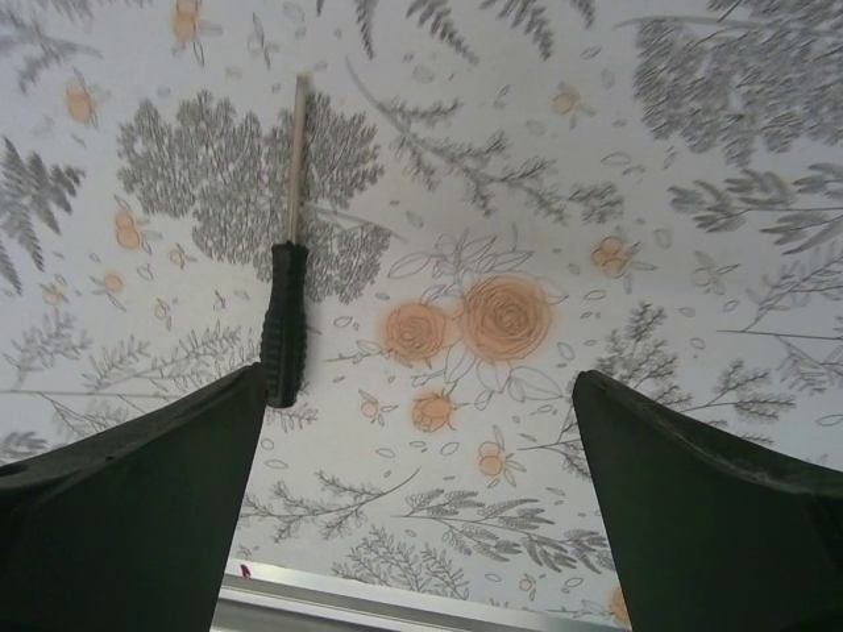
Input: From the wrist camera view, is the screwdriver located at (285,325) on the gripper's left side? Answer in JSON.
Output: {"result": true}
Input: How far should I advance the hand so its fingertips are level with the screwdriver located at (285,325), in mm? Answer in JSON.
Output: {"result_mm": 60}
